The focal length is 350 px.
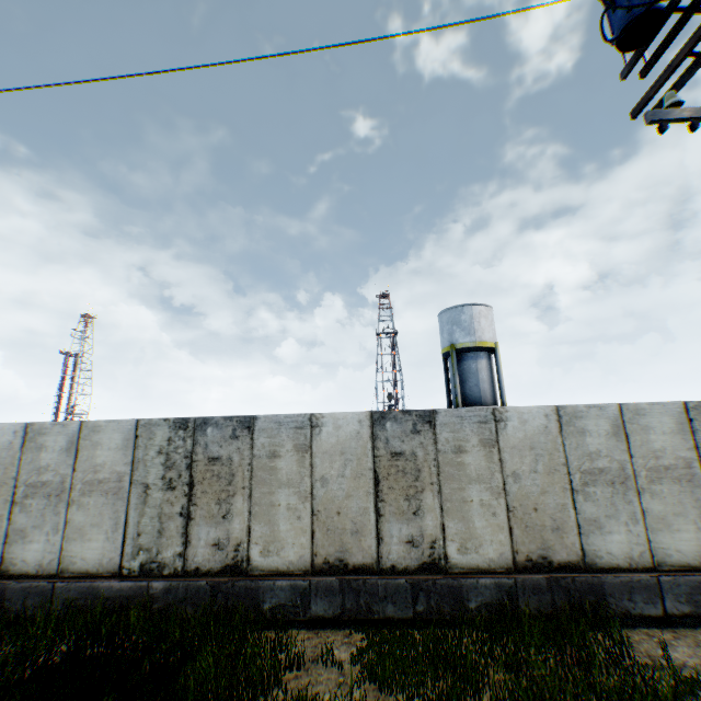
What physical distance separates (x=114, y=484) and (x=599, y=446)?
962cm

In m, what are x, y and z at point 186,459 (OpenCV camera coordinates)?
(-3.33, 2.22, 7.12)

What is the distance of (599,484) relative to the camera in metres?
6.59

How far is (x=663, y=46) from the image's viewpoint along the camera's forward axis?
14.8 ft

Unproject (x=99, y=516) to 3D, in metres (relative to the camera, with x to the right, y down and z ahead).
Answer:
(-4.99, 3.29, 6.95)

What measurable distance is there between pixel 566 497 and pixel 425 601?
323 centimetres

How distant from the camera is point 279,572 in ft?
21.4

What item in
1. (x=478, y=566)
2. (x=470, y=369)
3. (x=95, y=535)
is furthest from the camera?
(x=470, y=369)

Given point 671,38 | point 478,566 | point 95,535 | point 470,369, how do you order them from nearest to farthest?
point 671,38 → point 478,566 → point 95,535 → point 470,369

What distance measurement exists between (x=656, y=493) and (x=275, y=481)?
7.17m

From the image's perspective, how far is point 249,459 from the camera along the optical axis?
706 cm

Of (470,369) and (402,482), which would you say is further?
(470,369)

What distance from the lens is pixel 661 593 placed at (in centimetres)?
608

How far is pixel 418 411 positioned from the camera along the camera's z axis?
23.3 feet

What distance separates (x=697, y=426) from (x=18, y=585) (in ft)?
43.8

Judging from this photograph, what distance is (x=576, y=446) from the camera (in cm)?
677

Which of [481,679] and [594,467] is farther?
[594,467]

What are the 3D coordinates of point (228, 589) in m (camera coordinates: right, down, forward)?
(-2.26, 4.42, 6.47)

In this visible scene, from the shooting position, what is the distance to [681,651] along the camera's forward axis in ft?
17.5

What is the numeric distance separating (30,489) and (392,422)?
7521 mm

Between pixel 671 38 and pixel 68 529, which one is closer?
pixel 671 38

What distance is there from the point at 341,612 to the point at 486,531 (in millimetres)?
3018

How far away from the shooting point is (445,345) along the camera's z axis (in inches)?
1042
